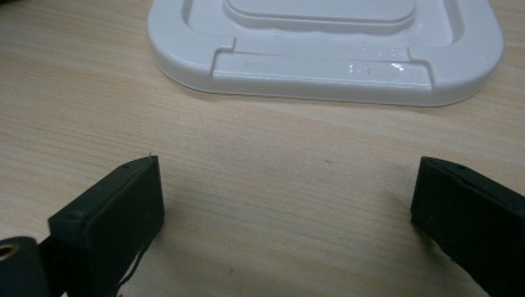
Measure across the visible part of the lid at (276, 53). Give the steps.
Actual size: about 15.6 cm
Opposite edges: (152, 53), (502, 53)
Size in the image = 502 - 152 = 350 px
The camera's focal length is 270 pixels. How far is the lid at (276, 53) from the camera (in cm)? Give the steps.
Depth = focal length * actual size / size in the image = 270 * 15.6 / 350 = 12.0 cm
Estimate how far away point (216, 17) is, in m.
0.137
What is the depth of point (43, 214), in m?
0.099
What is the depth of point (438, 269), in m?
0.090
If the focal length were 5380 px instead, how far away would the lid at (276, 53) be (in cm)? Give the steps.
Depth = focal length * actual size / size in the image = 5380 * 15.6 / 350 = 239.8 cm
